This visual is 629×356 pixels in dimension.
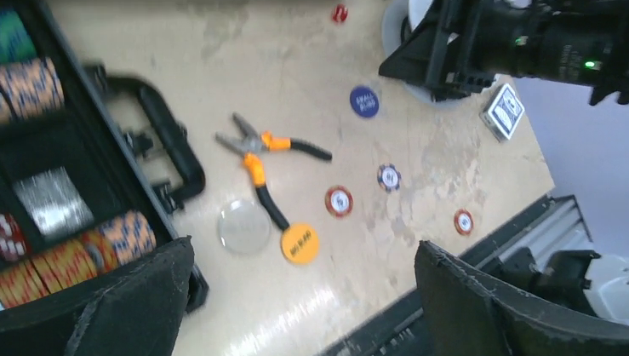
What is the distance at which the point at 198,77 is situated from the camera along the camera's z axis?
0.416 metres

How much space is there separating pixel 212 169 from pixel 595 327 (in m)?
0.374

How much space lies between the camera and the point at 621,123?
1.977 feet

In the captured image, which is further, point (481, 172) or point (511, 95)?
point (511, 95)

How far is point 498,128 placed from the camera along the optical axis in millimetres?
628

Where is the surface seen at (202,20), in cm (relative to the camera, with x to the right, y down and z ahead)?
(-13.0, -18.4, 43.3)

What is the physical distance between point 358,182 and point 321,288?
0.146 m

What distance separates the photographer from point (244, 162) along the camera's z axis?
1.341ft

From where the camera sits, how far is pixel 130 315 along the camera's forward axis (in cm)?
9.9

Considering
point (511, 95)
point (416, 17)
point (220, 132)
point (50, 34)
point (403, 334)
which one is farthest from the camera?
point (511, 95)

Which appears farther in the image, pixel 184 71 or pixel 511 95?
pixel 511 95

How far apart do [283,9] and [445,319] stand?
0.470 meters

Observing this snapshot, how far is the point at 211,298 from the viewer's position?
37.1cm

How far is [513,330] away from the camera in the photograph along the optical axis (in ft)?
0.240

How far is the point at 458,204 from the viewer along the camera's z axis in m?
0.564

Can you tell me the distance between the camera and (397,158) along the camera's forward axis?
0.526 metres

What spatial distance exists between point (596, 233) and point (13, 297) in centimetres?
87.7

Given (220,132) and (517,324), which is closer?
(517,324)

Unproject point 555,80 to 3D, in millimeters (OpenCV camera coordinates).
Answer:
(206, -83, 307)

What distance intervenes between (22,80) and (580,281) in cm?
60.4

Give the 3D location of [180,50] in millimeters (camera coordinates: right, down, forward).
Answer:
(-150, -141, 413)

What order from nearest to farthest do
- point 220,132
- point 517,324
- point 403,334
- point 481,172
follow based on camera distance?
point 517,324 < point 220,132 < point 403,334 < point 481,172

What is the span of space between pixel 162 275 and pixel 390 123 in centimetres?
45.9
